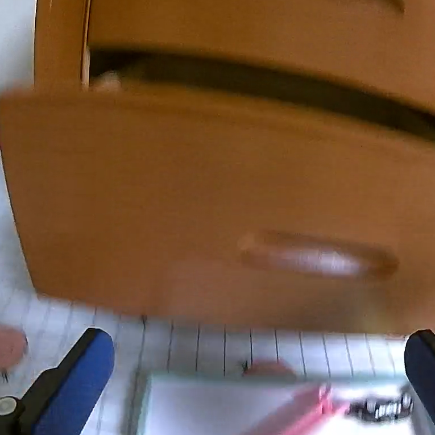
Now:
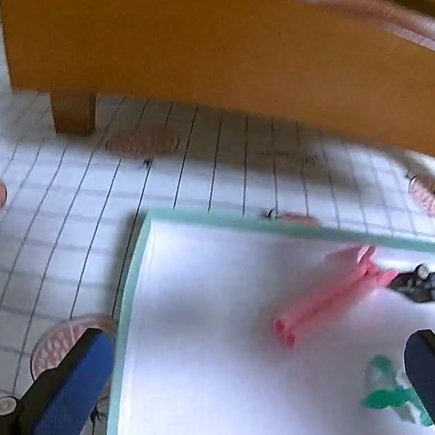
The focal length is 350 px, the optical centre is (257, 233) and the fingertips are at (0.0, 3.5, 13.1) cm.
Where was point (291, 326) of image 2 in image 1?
out of view
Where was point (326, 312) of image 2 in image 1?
out of view
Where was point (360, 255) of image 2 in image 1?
[321, 392]
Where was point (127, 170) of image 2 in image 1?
[127, 325]
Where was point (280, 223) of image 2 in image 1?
[254, 374]
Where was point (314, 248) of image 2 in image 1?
[283, 390]
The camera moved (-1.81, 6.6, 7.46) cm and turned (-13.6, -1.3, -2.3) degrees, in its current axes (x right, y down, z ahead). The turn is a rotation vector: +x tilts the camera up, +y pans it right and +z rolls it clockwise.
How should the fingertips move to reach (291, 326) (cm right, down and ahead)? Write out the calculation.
Match in image 1: out of view, so can't triangulate
Estimated depth ~ 22.0 cm
Right of the camera ~ 2.2 cm
Down from the camera ~ 6.0 cm
From the fingertips = (right, down, depth) - fingertips = (2.2, 6.0, 22.0) - (0.0, 3.5, 13.1) = (2.2, 2.5, 8.9) cm
Is that point where the fingertips would close? no
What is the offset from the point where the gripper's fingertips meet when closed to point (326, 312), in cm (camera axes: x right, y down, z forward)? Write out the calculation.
Match in image 1: out of view, so can't triangulate
Estimated depth ~ 23.2 cm
Right of the camera ~ 4.7 cm
Down from the camera ~ 5.4 cm
From the fingertips = (right, down, depth) - fingertips = (4.7, 5.4, 23.2) - (0.0, 3.5, 13.1) = (4.7, 1.9, 10.1) cm
Is that point where the fingertips would close? no
